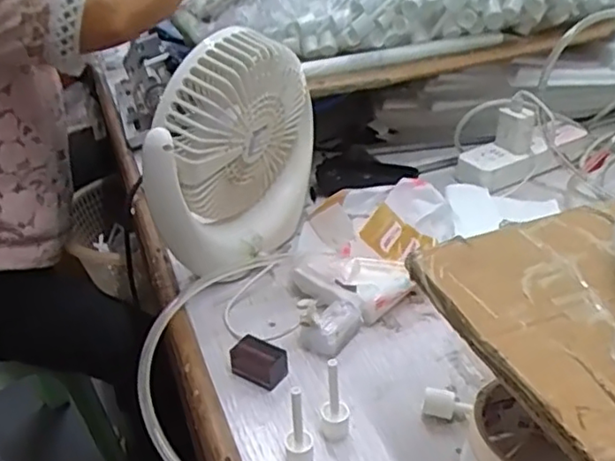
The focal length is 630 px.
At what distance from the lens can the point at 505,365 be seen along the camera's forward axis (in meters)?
0.30

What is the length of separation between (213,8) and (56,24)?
0.31 metres

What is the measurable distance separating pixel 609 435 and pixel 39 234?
79.8cm

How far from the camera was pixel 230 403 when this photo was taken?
46.6 centimetres

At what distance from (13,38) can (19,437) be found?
1.03 meters

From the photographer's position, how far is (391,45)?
747mm

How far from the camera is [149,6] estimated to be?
709 millimetres

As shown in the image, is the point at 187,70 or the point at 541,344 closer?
the point at 541,344

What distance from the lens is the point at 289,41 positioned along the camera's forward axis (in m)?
0.74

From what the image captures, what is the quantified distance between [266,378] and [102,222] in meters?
0.78

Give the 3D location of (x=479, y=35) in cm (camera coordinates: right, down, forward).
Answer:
(19.8, -22.6, 74.7)

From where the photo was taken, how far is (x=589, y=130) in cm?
75.8

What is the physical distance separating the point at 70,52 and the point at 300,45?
275 mm

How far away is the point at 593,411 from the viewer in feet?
0.87

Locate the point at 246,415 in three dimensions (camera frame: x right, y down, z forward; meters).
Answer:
(-0.044, 0.135, 0.461)

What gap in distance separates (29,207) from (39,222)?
29 millimetres

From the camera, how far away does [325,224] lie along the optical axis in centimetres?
58.5

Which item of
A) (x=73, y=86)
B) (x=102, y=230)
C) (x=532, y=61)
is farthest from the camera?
(x=73, y=86)

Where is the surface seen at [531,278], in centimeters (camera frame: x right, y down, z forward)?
(12.1, 2.6, 35.0)

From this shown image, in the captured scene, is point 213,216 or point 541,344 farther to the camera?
point 213,216

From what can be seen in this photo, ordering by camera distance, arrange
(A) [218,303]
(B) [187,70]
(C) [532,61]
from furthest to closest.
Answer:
1. (C) [532,61]
2. (A) [218,303]
3. (B) [187,70]

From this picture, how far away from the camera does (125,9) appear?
69.9 centimetres
